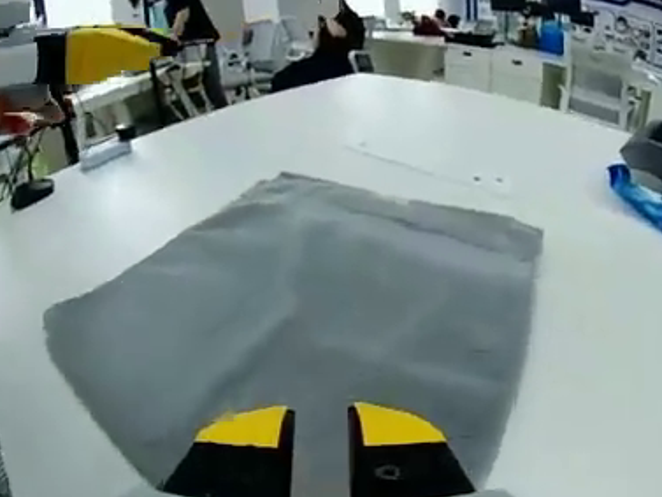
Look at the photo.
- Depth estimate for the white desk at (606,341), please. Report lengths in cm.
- 23.2 centimeters.
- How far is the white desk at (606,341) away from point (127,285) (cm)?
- 42.9 centimeters.
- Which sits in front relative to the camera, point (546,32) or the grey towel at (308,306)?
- The grey towel at (308,306).
